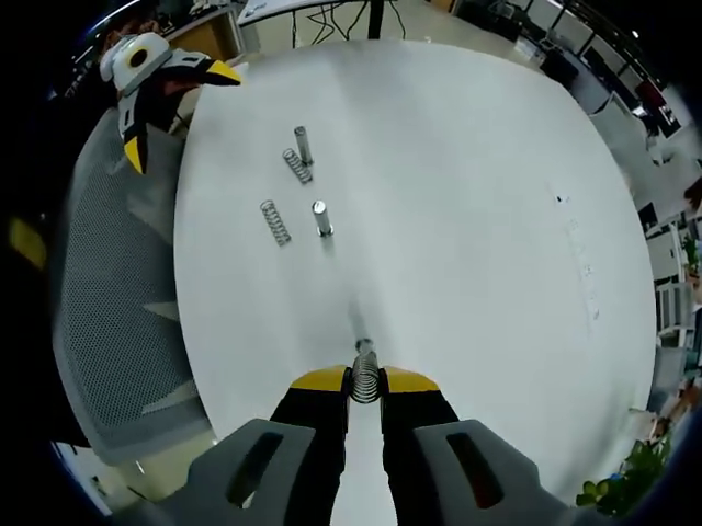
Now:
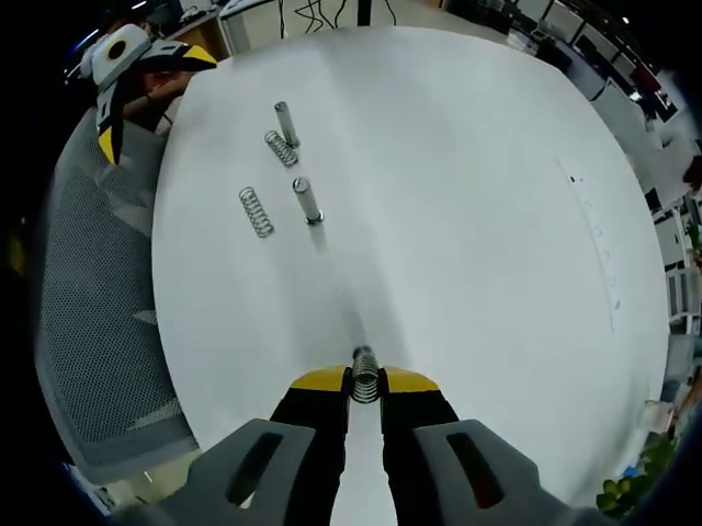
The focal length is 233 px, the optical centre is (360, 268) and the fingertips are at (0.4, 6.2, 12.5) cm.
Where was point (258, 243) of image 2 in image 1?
[276, 250]
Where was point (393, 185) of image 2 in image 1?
[394, 204]
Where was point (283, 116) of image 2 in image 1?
[301, 139]
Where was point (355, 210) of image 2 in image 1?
[361, 226]
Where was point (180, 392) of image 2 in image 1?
[197, 378]
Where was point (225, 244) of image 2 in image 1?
[246, 249]
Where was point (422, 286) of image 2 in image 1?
[415, 294]
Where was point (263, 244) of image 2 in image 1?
[281, 252]
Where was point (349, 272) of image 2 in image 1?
[354, 279]
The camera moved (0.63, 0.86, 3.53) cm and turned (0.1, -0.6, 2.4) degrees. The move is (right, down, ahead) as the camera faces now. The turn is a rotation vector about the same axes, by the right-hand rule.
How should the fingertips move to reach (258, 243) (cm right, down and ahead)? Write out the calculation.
Same point in image 1: (276, 250)
Lens distortion: too large to triangulate
Estimated depth ≈ 19.6 cm
Right of the camera ≈ -9.2 cm
Down from the camera ≈ -2.3 cm
From the fingertips = (right, down, depth) − fingertips = (-9.2, -2.3, 19.6) − (0.4, 6.2, 12.5) = (-9.6, -8.5, 7.1) cm
Is that point where the fingertips would close? no
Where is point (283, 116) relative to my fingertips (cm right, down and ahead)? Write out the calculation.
Same point in image 1: (301, 139)
Lens distortion: too large to triangulate
Estimated depth ≈ 17.1 cm
Right of the camera ≈ -7.0 cm
Down from the camera ≈ -13.8 cm
From the fingertips = (right, down, depth) − fingertips = (-7.0, -13.8, 17.1) − (0.4, 6.2, 12.5) = (-7.4, -20.0, 4.6) cm
Is that point where the fingertips would close? no
